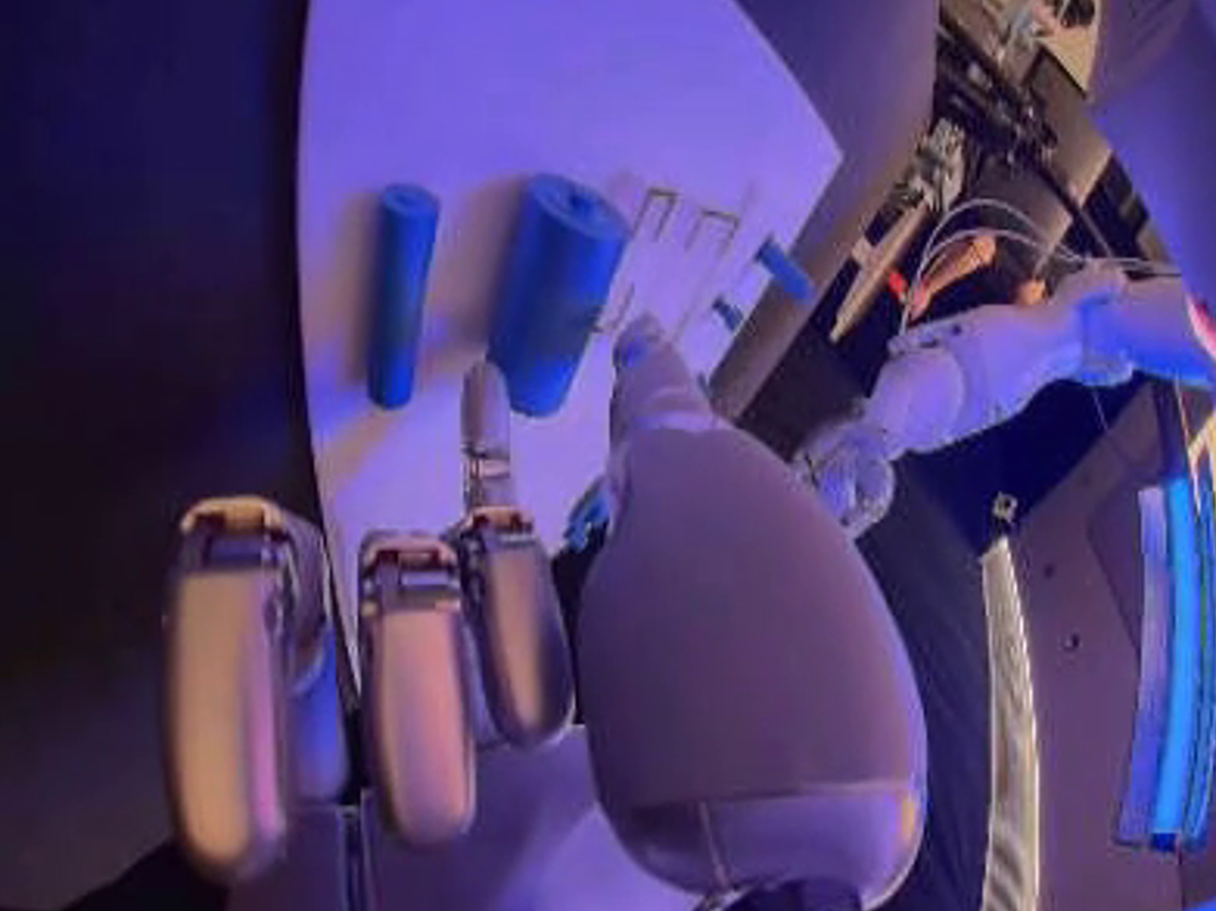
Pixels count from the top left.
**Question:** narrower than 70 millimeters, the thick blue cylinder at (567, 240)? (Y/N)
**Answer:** Y.

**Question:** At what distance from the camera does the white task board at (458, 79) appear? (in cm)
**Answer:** 8.0 centimeters.

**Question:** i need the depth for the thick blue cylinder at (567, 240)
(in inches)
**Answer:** 4.1 inches.

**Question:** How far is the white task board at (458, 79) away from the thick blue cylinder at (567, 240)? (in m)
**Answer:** 0.044 meters.

